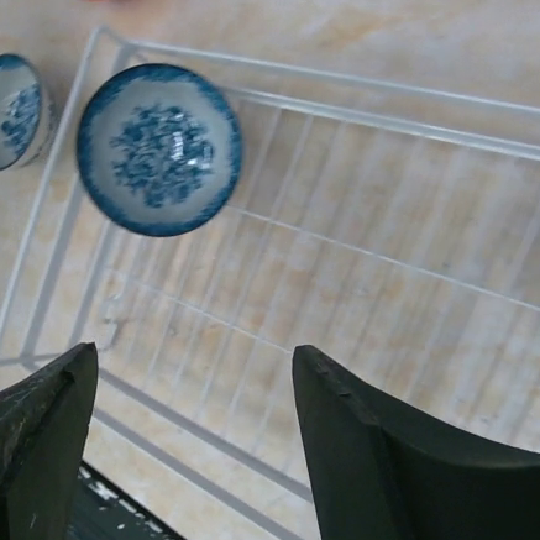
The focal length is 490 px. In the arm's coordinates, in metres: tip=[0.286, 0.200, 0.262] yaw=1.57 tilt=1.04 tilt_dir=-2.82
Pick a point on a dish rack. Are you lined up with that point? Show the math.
Dish rack: pixel (396, 229)
Going straight down, the gripper lands at: (352, 334)
Offset right in the picture ≈ 0.034 m
Offset up in the picture ≈ 0.078 m
Picture right, in the arm's axes = (cos(yaw), sin(yaw)) = (cos(1.57), sin(1.57)) = (0.001, 1.000)
Picture up, in the arm's axes = (-sin(yaw), cos(yaw)) = (-1.000, 0.001)
Move = offset right × picture right + offset up × picture up = 0.034 × (0.001, 1.000) + 0.078 × (-1.000, 0.001) = (-0.078, 0.034) m
New position = tip + move = (0.286, 0.200) + (-0.078, 0.034) = (0.208, 0.234) m
Length of the move = √((-0.078)² + 0.034²) = 0.085 m
Lined up (within 0.02 m)? 0.085 ≥ 0.02, so no
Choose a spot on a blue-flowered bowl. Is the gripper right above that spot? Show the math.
Blue-flowered bowl: pixel (160, 146)
Going straight down, the gripper lands at: (352, 334)
Offset right in the picture ≈ -0.133 m
Offset up in the picture ≈ 0.146 m
Picture right, in the arm's axes = (cos(yaw), sin(yaw)) = (cos(1.57), sin(1.57)) = (0.001, 1.000)
Picture up, in the arm's axes = (-sin(yaw), cos(yaw)) = (-1.000, 0.001)
Move = offset right × picture right + offset up × picture up = -0.133 × (0.001, 1.000) + 0.146 × (-1.000, 0.001) = (-0.146, -0.133) m
New position = tip + move = (0.286, 0.200) + (-0.146, -0.133) = (0.140, 0.067) m
Length of the move = √((-0.146)² + (-0.133)²) = 0.197 m
Lined up (within 0.02 m)? 0.197 ≥ 0.02, so no
